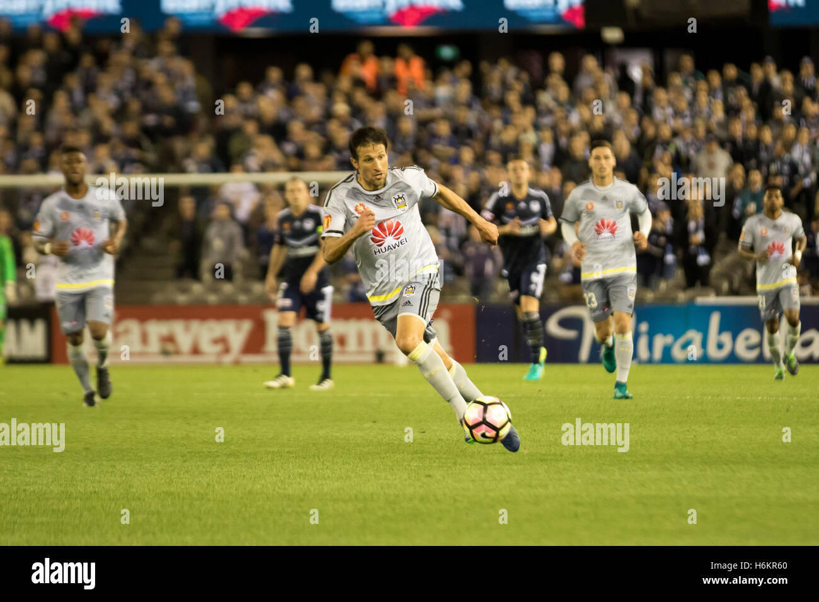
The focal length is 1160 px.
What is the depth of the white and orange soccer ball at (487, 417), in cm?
713.7
